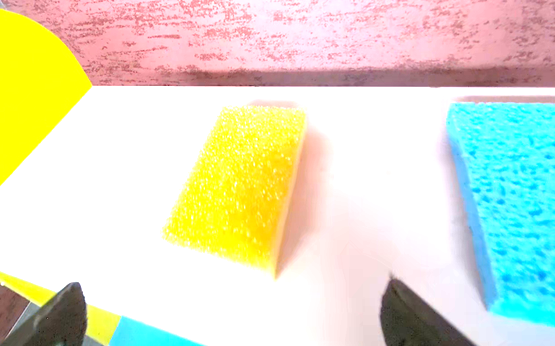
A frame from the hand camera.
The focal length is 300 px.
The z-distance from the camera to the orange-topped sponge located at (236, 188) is 193 mm.
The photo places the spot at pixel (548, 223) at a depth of 168 mm.
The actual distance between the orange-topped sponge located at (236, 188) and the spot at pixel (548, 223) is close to 153 mm.
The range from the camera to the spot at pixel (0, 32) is 223 mm.
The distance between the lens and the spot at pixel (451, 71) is 422 mm.
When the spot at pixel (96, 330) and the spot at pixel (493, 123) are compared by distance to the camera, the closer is the spot at pixel (493, 123).
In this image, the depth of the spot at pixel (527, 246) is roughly 163 mm.
